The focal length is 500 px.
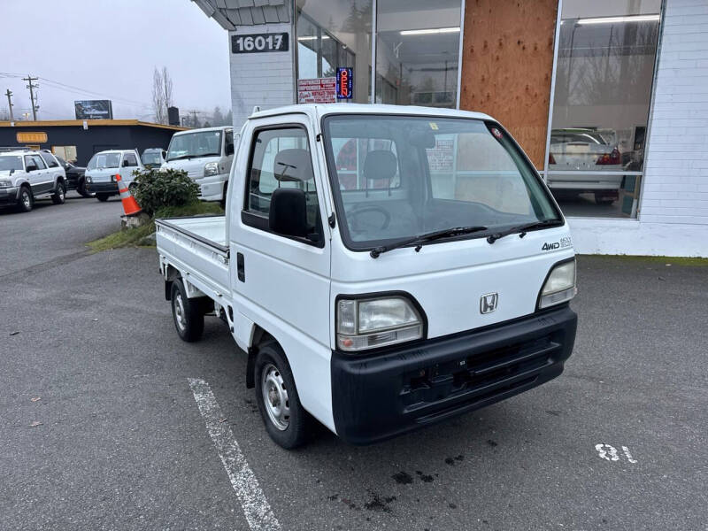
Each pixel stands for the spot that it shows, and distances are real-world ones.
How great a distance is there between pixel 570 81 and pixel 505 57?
124cm

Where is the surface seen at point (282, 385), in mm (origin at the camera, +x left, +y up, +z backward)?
(446, -751, -3158)

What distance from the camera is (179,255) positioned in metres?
4.86

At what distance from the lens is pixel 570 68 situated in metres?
8.62

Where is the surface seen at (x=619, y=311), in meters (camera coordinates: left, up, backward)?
(-3.11, -0.53, -5.91)

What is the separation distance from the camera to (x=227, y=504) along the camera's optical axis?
2.77m

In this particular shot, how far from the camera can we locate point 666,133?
8055 millimetres

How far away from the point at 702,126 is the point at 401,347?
7869 mm

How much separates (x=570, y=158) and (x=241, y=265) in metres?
7.09

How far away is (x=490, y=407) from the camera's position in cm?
375

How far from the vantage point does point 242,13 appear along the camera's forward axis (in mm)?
9156

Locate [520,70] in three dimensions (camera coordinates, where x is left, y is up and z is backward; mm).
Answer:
(-2798, 3273, -8461)

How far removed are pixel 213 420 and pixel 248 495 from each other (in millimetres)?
932

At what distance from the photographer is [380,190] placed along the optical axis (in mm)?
2902

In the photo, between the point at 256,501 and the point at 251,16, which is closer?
the point at 256,501

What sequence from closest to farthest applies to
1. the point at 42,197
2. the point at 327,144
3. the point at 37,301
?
1. the point at 327,144
2. the point at 37,301
3. the point at 42,197

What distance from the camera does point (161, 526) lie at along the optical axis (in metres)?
2.61

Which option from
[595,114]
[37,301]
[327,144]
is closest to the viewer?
[327,144]

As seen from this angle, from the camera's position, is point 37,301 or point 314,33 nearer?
point 37,301

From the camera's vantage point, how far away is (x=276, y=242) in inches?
117

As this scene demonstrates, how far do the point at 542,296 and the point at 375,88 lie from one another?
706 centimetres

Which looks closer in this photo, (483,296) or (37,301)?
(483,296)

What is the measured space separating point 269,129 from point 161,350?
9.28 feet
